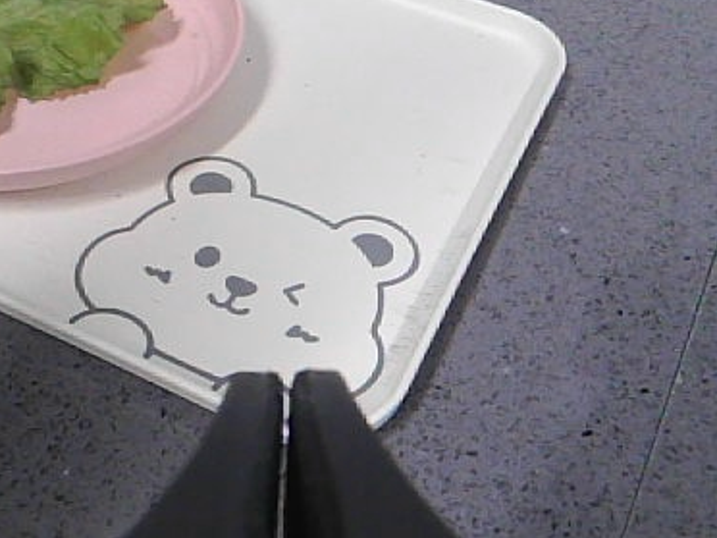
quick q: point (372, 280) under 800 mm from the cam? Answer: yes
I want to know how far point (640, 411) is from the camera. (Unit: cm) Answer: Close to 32.7 cm.
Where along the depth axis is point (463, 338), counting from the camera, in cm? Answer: Maybe 33.8 cm.
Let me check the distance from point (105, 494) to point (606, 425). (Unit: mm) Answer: roughly 160 mm
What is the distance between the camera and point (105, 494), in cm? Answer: Looks like 28.2 cm.
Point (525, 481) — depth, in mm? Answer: 303 mm from the camera.
